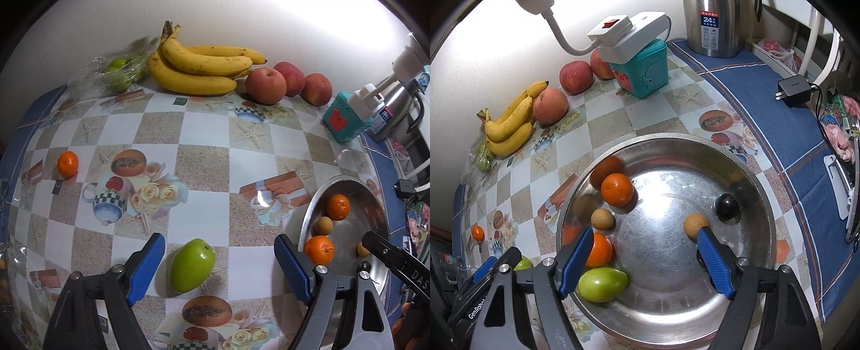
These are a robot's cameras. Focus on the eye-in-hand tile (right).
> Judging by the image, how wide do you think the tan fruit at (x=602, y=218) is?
Side to side, the width of the tan fruit at (x=602, y=218) is about 2.7 centimetres.
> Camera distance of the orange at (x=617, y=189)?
The orange at (x=617, y=189) is at a depth of 17.0 centimetres.
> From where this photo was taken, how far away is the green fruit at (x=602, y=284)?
In camera coordinates, the green fruit at (x=602, y=284) has a depth of 13.7 centimetres.
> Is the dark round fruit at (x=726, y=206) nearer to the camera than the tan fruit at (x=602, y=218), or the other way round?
Looking at the tan fruit at (x=602, y=218) and the dark round fruit at (x=726, y=206), the camera sits closer to the dark round fruit.
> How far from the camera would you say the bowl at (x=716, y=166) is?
From the lens, the bowl at (x=716, y=166) is about 16.7 centimetres away.
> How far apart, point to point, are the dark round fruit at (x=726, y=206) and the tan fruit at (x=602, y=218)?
The real-world distance between the dark round fruit at (x=726, y=206) and the tan fruit at (x=602, y=218) is approximately 13.1 centimetres.
